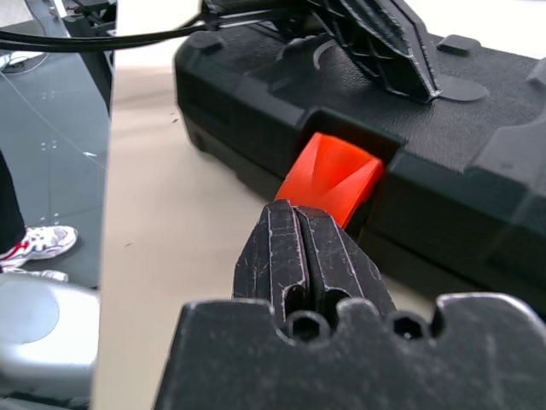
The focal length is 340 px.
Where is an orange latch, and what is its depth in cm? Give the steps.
Location: (333, 174)
Edges: (295, 161), (367, 201)
Size in pixels = sqrt((367 - 295)**2 + (201 - 161)**2) = 82 px
True size ~ 2.8 cm
Depth = focal length * true size / size in pixels = 340 * 2.8 / 82 = 11.6 cm
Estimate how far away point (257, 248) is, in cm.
7.2
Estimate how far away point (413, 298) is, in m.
0.138
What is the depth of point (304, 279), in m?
0.063
